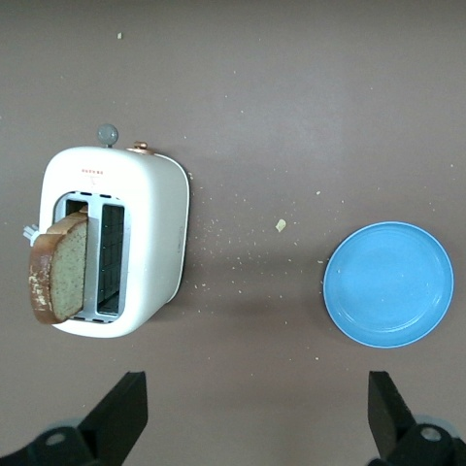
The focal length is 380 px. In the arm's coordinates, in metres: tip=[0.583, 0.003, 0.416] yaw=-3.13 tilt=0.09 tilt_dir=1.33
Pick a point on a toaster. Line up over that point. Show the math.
Toaster: pixel (131, 191)
Going straight down, the gripper lands at: (281, 230)
Error right in the picture ≈ -0.160 m
Error up in the picture ≈ 0.071 m
Picture right, in the arm's axes = (cos(yaw), sin(yaw)) = (cos(-3.13), sin(-3.13)) = (-1.000, -0.012)
Picture up, in the arm's axes = (-sin(yaw), cos(yaw)) = (0.012, -1.000)
Move = error right * picture right + error up * picture up = -0.160 * (-1.000, -0.012) + 0.071 * (0.012, -1.000) = (0.161, -0.069) m
Target = tip + move = (0.583, 0.003) + (0.161, -0.069) = (0.744, -0.066) m
Distance to move = sqrt(0.161^2 + (-0.069)^2) = 0.175 m
Lined up already (within 0.02 m)? 0.175 >= 0.02, so no
